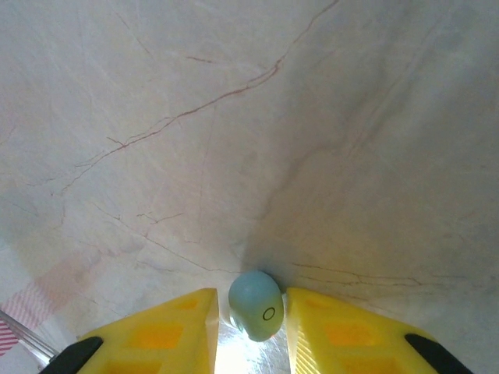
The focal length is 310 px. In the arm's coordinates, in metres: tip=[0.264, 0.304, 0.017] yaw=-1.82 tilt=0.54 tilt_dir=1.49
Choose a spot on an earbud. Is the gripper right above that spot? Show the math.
Earbud: pixel (256, 302)
Going straight down, the gripper lands at: (250, 303)
Error right in the picture ≈ 0.004 m
Error up in the picture ≈ 0.007 m
Picture right, in the arm's axes = (cos(yaw), sin(yaw)) = (cos(-1.82), sin(-1.82)) = (-0.247, -0.969)
Picture up, in the arm's axes = (-sin(yaw), cos(yaw)) = (0.969, -0.247)
Move = error right * picture right + error up * picture up = 0.004 * (-0.247, -0.969) + 0.007 * (0.969, -0.247) = (0.006, -0.006) m
New position = tip + move = (0.264, 0.304) + (0.006, -0.006) = (0.270, 0.298) m
Distance to move = sqrt(0.006^2 + (-0.006)^2) = 0.008 m
Lined up (within 0.02 m)? 0.008 < 0.02, so yes
